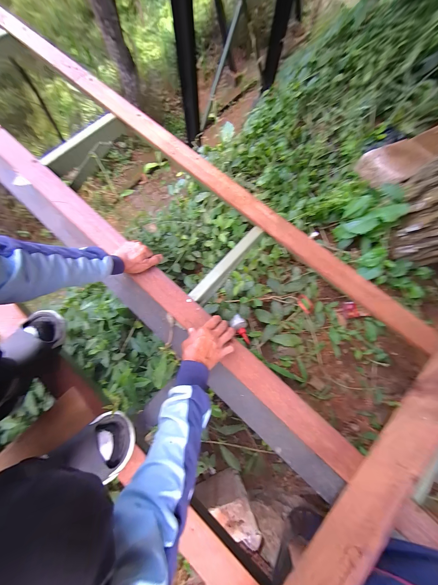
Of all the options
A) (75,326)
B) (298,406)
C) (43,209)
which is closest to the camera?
(298,406)

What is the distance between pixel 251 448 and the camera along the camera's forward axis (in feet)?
2.235

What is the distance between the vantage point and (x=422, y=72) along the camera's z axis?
1.038m

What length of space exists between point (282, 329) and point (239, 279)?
252mm

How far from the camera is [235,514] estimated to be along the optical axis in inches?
21.56

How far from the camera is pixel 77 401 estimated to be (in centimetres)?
43.5

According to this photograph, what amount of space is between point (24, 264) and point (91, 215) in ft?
1.137

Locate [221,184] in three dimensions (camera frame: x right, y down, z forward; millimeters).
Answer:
(9, -324, 595)

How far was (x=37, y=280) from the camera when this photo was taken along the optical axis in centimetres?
30.7

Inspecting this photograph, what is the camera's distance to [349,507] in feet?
1.222

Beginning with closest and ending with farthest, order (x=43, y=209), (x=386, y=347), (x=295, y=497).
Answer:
1. (x=43, y=209)
2. (x=295, y=497)
3. (x=386, y=347)

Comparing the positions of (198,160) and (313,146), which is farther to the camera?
(313,146)

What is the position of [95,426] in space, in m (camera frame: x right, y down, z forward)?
(-0.252, 0.274, 0.405)

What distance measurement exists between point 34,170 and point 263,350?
978mm

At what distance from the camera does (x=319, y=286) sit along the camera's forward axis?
781 mm

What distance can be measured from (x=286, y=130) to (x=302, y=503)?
5.273ft

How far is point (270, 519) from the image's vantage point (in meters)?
0.616

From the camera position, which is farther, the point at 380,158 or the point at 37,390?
the point at 380,158

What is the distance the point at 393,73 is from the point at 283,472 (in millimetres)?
1909

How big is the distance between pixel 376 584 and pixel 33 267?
0.773 m

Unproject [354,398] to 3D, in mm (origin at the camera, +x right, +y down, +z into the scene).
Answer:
(484, 377, 706)

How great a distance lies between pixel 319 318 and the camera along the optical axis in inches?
30.43

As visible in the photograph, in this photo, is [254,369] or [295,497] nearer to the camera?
[254,369]
